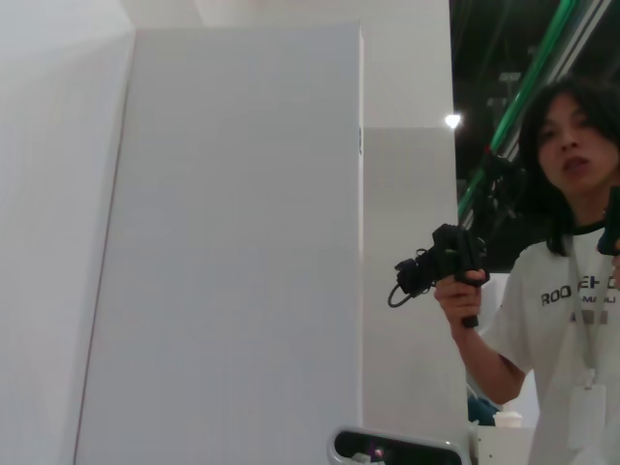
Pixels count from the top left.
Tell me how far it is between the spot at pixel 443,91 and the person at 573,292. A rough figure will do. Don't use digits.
Four feet.

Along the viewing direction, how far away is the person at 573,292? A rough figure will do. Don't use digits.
Three feet.

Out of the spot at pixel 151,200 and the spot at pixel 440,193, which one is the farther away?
The spot at pixel 440,193.

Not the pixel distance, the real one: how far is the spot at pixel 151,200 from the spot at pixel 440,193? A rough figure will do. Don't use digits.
Four feet.

